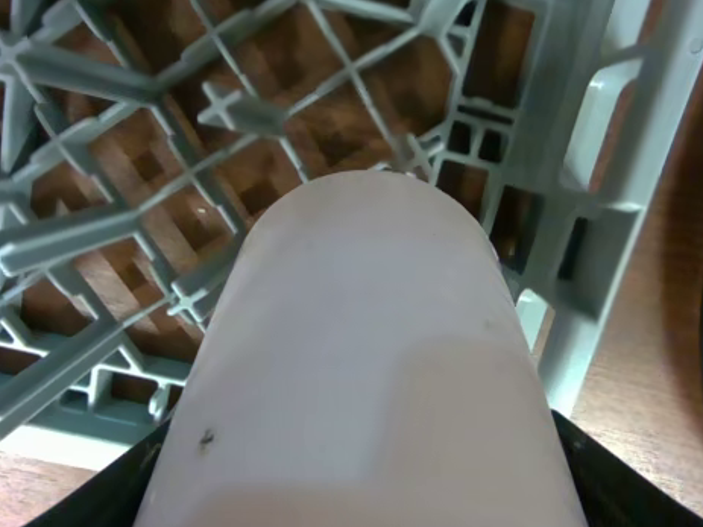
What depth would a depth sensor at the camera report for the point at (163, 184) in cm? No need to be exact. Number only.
22
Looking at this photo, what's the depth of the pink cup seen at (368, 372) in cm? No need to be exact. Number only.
7
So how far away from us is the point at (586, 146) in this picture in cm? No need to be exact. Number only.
15
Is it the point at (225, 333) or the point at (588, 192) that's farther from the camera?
point at (588, 192)
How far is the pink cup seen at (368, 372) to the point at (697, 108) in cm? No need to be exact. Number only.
23
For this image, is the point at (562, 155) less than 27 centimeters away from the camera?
Yes.
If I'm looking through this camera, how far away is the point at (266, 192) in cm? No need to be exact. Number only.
22
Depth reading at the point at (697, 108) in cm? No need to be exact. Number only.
21
